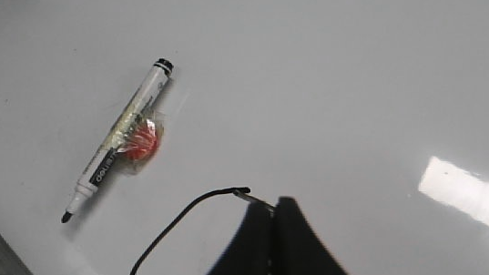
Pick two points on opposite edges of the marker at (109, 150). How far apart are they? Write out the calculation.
Real size ≈ 13.6 cm
Endpoints: (63, 222), (167, 61)
Size in the image = √((167 − 63)² + (222 − 61)²) = 192 px
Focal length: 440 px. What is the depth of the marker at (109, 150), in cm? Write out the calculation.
Distance = focal length × real size / size in the image = 440 × 13.6 / 192 = 31.2 cm
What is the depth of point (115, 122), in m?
0.327
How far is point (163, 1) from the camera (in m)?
0.402
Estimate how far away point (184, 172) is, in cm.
31.9
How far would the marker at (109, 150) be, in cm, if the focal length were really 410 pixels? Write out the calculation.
Distance = focal length × real size / size in the image = 410 × 13.6 / 192 = 29.0 cm
